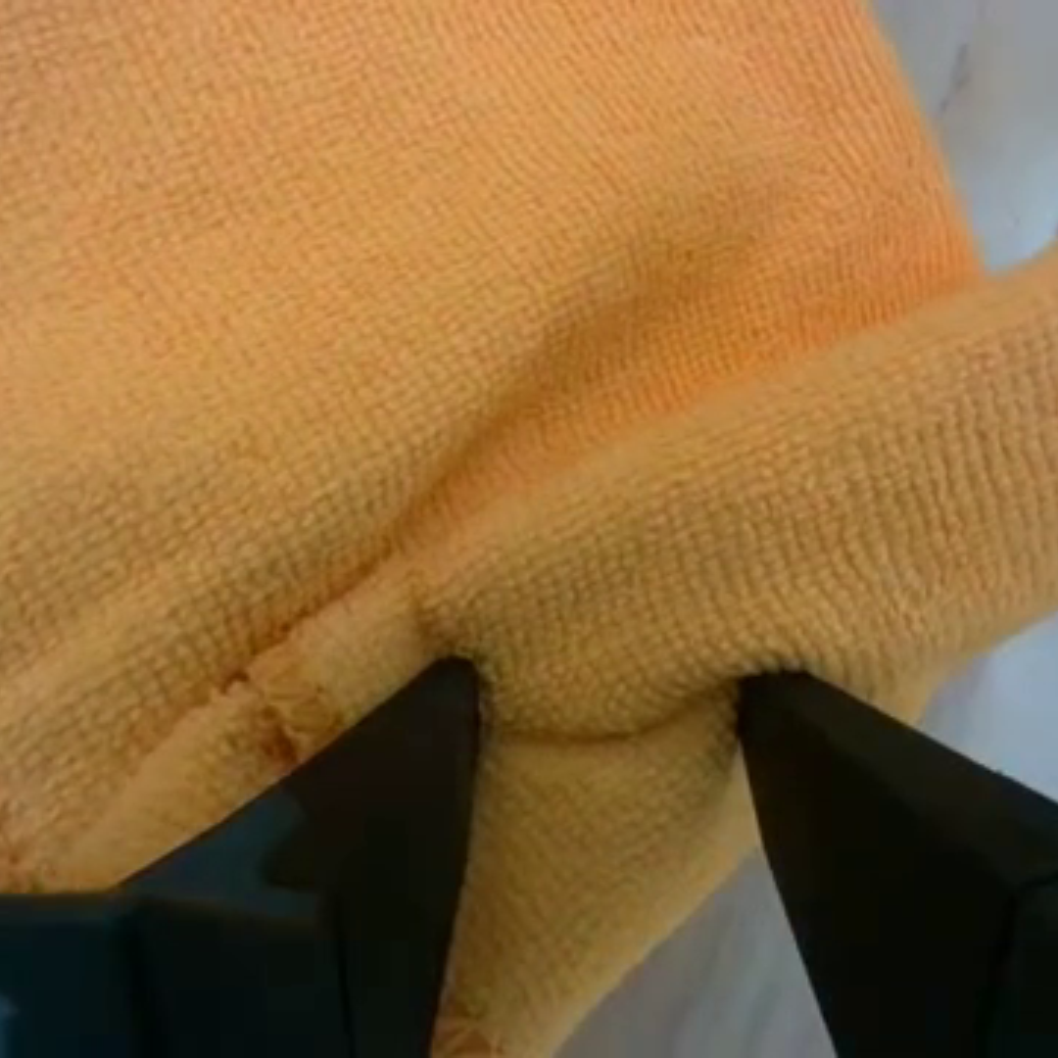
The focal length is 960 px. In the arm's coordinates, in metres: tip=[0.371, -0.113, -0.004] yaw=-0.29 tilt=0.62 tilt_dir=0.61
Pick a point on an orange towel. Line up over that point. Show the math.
Orange towel: pixel (589, 683)
Going straight down, the gripper lands at: (599, 704)
Offset right in the image: about -0.006 m
Offset up in the image: about 0.002 m
Image right, in the arm's axes = (cos(yaw), sin(yaw)) = (cos(-0.29), sin(-0.29)) = (0.958, -0.286)
Image up, in the arm's axes = (-sin(yaw), cos(yaw)) = (0.286, 0.958)
Move = offset right * image right + offset up * image up = -0.006 * (0.958, -0.286) + 0.002 * (0.286, 0.958) = (-0.005, 0.004) m
New position = tip + move = (0.371, -0.113) + (-0.005, 0.004) = (0.366, -0.109) m
Length of the move = sqrt((-0.005)^2 + 0.004^2) = 0.006 m
Lined up before moving (within 0.02 m)? 0.006 < 0.02, so yes
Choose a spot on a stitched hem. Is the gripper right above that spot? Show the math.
Stitched hem: pixel (283, 692)
Going straight down, the gripper lands at: (599, 704)
Offset right in the image: about -0.036 m
Offset up in the image: about 0.002 m
Image right, in the arm's axes = (cos(yaw), sin(yaw)) = (cos(-0.29), sin(-0.29)) = (0.958, -0.286)
Image up, in the arm's axes = (-sin(yaw), cos(yaw)) = (0.286, 0.958)
Move = offset right * image right + offset up * image up = -0.036 * (0.958, -0.286) + 0.002 * (0.286, 0.958) = (-0.034, 0.012) m
New position = tip + move = (0.371, -0.113) + (-0.034, 0.012) = (0.337, -0.101) m
Length of the move = sqrt((-0.034)^2 + 0.012^2) = 0.036 m
Lined up (within 0.02 m)? 0.036 >= 0.02, so no
